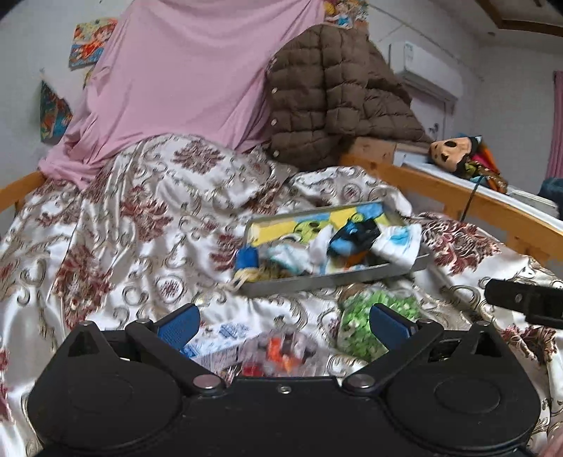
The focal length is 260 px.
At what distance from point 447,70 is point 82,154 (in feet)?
7.893

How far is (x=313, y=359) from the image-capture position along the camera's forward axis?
0.907ft

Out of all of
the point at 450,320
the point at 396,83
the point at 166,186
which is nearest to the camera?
the point at 450,320

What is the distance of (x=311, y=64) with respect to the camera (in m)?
0.847

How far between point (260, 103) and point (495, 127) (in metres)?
2.504

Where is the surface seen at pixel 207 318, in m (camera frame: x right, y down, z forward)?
(-0.123, 0.121, 0.394)

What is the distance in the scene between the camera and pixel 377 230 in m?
0.458

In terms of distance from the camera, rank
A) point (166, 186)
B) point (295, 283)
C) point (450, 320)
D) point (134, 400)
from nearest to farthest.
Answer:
point (134, 400)
point (450, 320)
point (295, 283)
point (166, 186)

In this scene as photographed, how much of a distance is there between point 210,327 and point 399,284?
1.162 ft

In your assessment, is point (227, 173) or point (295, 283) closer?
point (295, 283)

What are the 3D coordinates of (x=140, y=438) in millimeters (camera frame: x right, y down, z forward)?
(-28, 38, 35)

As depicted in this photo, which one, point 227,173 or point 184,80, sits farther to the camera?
point 184,80

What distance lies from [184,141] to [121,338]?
910 millimetres

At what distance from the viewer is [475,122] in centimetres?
204.2

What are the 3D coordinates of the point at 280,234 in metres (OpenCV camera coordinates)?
(-0.011, -0.019, 0.646)

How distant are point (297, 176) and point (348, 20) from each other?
1.178 m

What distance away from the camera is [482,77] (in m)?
1.881

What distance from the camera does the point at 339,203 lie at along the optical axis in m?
0.787

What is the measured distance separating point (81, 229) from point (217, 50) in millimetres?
1040

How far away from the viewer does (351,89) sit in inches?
31.52

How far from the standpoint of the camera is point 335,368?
31.8cm

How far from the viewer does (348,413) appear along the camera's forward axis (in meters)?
0.048
